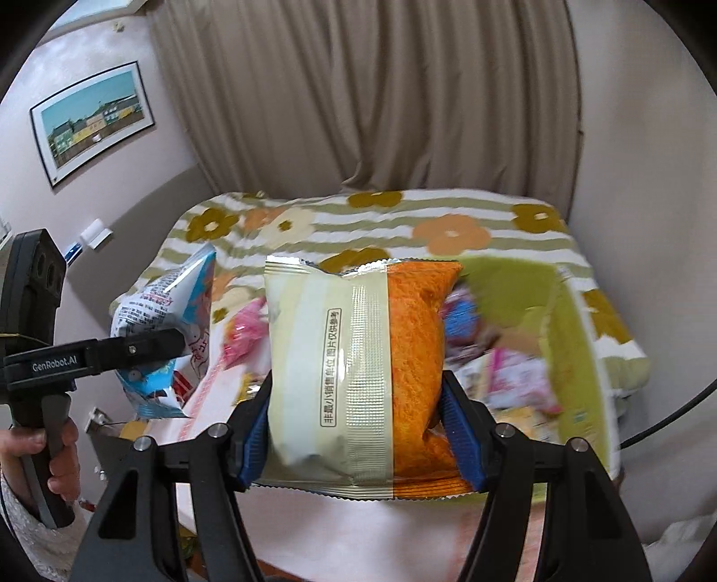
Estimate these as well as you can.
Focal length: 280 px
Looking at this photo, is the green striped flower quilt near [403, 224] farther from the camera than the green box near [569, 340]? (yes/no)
yes
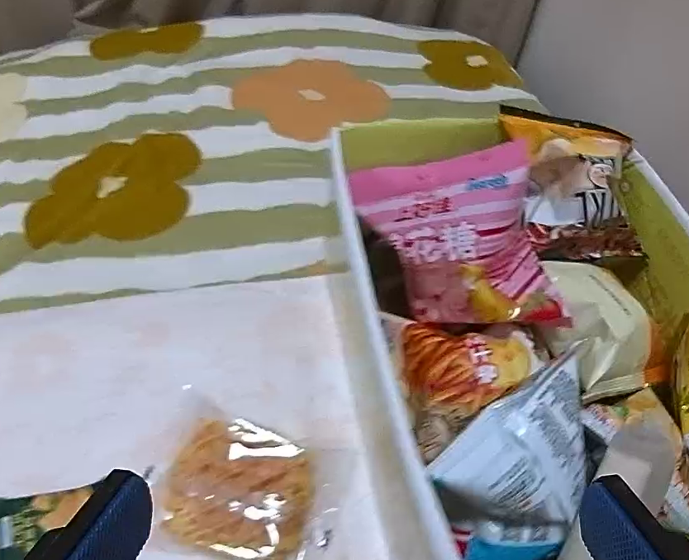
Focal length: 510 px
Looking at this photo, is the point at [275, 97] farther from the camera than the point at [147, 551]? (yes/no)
yes
